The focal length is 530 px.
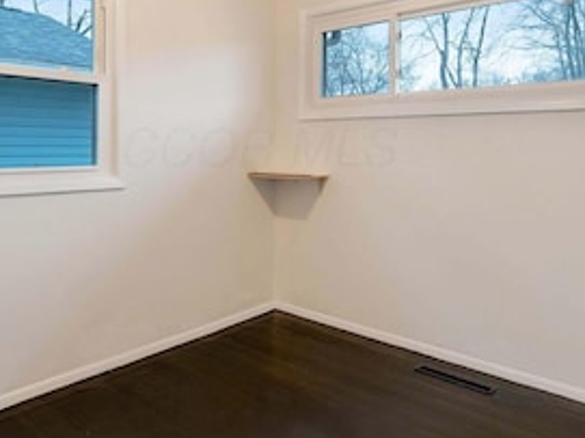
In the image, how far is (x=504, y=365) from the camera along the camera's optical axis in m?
2.87

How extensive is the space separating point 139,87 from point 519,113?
1968 millimetres

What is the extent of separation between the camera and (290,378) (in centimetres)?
279

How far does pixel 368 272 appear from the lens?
3311 millimetres

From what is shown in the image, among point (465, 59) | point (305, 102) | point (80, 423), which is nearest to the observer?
point (80, 423)

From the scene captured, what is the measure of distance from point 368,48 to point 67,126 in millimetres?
1840

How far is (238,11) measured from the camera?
3259 mm

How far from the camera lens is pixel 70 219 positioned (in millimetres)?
2533

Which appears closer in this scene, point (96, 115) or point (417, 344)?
point (96, 115)

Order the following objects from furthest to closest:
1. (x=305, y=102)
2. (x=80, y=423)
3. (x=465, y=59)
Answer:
(x=305, y=102) → (x=465, y=59) → (x=80, y=423)

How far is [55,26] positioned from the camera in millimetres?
2400

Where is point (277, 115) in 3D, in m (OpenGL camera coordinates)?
(-0.12, 0.76, -3.65)

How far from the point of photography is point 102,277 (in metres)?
2.72

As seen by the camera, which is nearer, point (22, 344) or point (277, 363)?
point (22, 344)

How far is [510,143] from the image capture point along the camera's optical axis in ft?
8.80

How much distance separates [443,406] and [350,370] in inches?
20.1

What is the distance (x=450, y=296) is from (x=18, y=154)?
234 centimetres

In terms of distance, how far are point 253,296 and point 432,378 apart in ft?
4.31

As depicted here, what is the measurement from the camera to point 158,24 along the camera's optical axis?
2.79 meters

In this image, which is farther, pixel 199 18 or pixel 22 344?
pixel 199 18

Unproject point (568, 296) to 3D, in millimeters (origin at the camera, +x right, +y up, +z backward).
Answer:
(1275, -332, -2621)

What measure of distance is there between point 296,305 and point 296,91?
146cm

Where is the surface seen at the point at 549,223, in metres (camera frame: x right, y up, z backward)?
(1.21, 0.01, -2.62)
